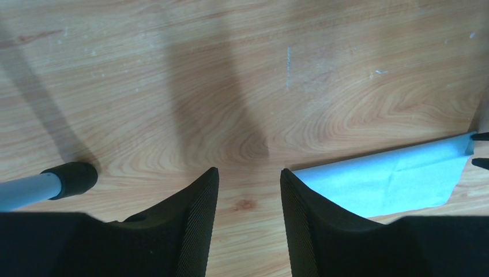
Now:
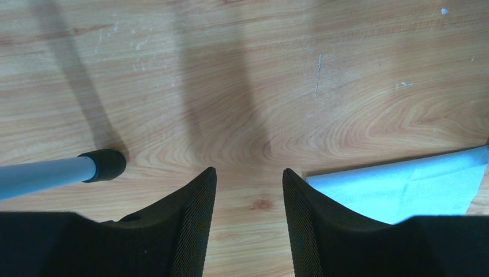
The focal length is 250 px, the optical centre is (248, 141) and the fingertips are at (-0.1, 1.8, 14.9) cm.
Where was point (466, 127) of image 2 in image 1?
[445, 112]
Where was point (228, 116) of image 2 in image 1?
[198, 118]
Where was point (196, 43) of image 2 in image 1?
[155, 45]
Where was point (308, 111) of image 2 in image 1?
[282, 106]
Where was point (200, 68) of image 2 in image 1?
[163, 70]
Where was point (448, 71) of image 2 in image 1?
[421, 55]
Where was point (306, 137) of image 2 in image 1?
[283, 134]
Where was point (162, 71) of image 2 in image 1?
[123, 76]
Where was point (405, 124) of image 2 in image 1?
[383, 113]
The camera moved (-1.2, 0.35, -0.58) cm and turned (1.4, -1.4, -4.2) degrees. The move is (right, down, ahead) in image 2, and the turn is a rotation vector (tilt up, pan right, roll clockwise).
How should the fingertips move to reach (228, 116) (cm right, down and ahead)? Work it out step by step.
Match in image 1: (198, 118)
Lens distortion: small
Corrected for the turn = (198, 118) rotated by (-1.4, 1.4, 4.2) degrees = (206, 121)
Disparity in x = 206 - 228 = -22 px
Pixels from centre = 206 - 248 = -42 px
Depth = (focal length × move right - pixels from centre × move ahead) / disparity = (250 × (-1.2) - (-42) × (-0.58)) / (-22) = (-300 - 24.36) / (-22) = -324.36 / (-22) = 14.7 cm
Right of the camera = (x - centre x) × depth / focal length = (228 - 248) × 14.7 / 250 = -1.2 cm
Down from the camera = (y - centre y) × depth / focal length = (116 - 141) × 14.7 / 250 = -1.5 cm
From the fingertips = (right, down, depth) - fingertips = (-1.2, -1.5, 14.7) - (-0.1, 1.8, 14.9) = (-1.1, -3.3, -0.2) cm
Between the fingers? no
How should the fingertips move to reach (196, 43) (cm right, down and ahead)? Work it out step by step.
Match in image 1: (155, 45)
Lens distortion: small
Corrected for the turn = (155, 45) rotated by (-1.4, 1.4, 4.2) degrees = (170, 47)
Disparity in x = 170 - 196 = -26 px
Pixels from centre = 170 - 248 = -78 px
Depth = (focal length × move right - pixels from centre × move ahead) / disparity = (250 × (-1.2) - (-78) × (-0.58)) / (-26) = (-300 - 45.24) / (-26) = -345.24 / (-26) = 13.3 cm
Right of the camera = (x - centre x) × depth / focal length = (196 - 248) × 13.3 / 250 = -2.8 cm
Down from the camera = (y - centre y) × depth / focal length = (43 - 141) × 13.3 / 250 = -5.2 cm
From the fingertips = (right, down, depth) - fingertips = (-2.8, -5.2, 13.3) - (-0.1, 1.8, 14.9) = (-2.7, -7.0, -1.6) cm
Between the fingers? no
